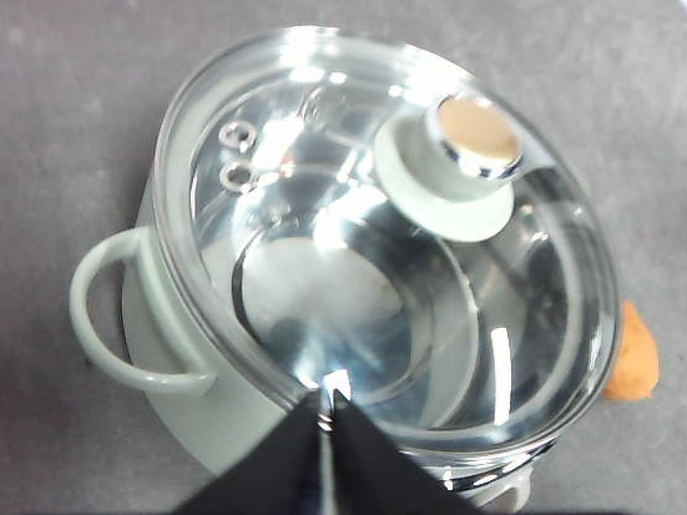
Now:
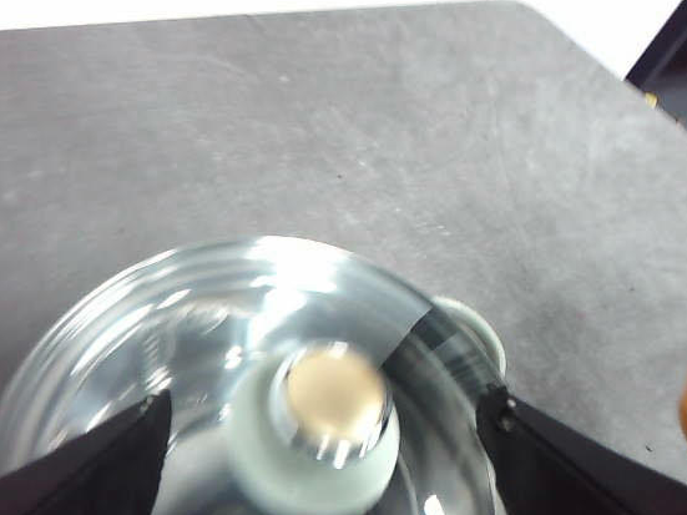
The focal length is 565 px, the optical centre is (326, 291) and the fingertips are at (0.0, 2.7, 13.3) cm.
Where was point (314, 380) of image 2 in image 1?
[462, 117]
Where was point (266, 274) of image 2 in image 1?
[400, 86]
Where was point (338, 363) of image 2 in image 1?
[482, 112]
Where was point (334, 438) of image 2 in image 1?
[473, 159]
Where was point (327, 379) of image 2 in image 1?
[472, 120]
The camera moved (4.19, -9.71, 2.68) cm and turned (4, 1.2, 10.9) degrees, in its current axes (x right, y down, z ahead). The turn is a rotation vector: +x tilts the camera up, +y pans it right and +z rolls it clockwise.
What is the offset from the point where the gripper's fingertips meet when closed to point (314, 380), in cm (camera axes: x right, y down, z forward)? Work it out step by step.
Match in image 1: (462, 117)
Lens distortion: small
With the camera's turn undone = (462, 117) rotated by (-4, -1.2, -10.9) degrees = (416, 139)
Shift in y = 139 - 380 = -241 px
Pixels from centre = 139 - 291 = -152 px
Depth = (focal length · move down - pixels from centre · move ahead) / shift = (565 · (-9.71) - (-152) · 2.68) / (-241) = (-5486.15 - (-407.36)) / (-241) = -5078.79 / (-241) = 21.1 cm
Right of the camera = (x - centre x) · depth / focal length = (314 - 326) · 21.1 / 565 = -0.4 cm
Down from the camera = (y - centre y) · depth / focal length = (380 - 291) · 21.1 / 565 = 3.3 cm
Offset = (right, down, depth) - fingertips = (-0.4, 3.3, 21.1) - (0.0, 2.7, 13.3) = (-0.4, 0.6, 7.8) cm
Between the fingers? no
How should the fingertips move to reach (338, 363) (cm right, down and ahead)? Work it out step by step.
Match in image 1: (482, 112)
Lens distortion: small
With the camera's turn undone = (482, 112) rotated by (-4, -1.2, -10.9) degrees = (434, 131)
Shift in y = 131 - 363 = -232 px
Pixels from centre = 131 - 291 = -160 px
Depth = (focal length · move down - pixels from centre · move ahead) / shift = (565 · (-9.71) - (-160) · 2.68) / (-232) = (-5486.15 - (-428.8)) / (-232) = -5057.35 / (-232) = 21.8 cm
Right of the camera = (x - centre x) · depth / focal length = (338 - 326) · 21.8 / 565 = 0.5 cm
Down from the camera = (y - centre y) · depth / focal length = (363 - 291) · 21.8 / 565 = 2.8 cm
Offset = (right, down, depth) - fingertips = (0.5, 2.8, 21.8) - (0.0, 2.7, 13.3) = (0.5, 0.1, 8.5) cm
Between the fingers? no
